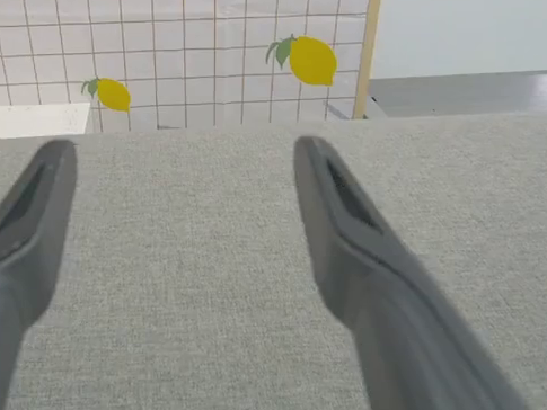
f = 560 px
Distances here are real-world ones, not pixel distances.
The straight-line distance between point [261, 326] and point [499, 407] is 0.189m.
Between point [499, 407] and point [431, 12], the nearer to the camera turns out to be point [499, 407].
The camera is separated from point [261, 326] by 0.255m.
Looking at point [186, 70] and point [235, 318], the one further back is point [186, 70].
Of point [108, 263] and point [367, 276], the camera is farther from point [108, 263].
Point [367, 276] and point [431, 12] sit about 1.144m from each other.
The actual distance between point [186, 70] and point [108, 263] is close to 0.667m.
